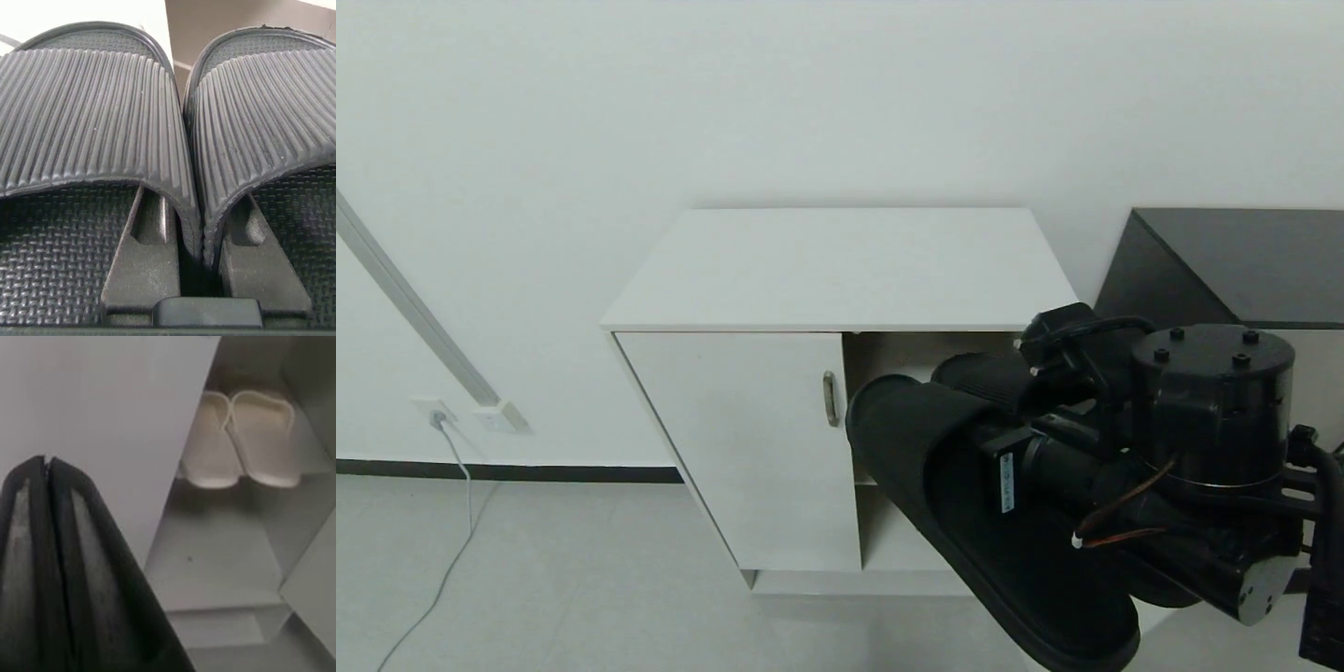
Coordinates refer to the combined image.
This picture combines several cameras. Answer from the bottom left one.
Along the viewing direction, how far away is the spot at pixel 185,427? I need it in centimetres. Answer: It's roughly 70.9 cm from the lens.
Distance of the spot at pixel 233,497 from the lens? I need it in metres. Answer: It's about 1.244 m away.
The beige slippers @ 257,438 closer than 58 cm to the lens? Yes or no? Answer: No.
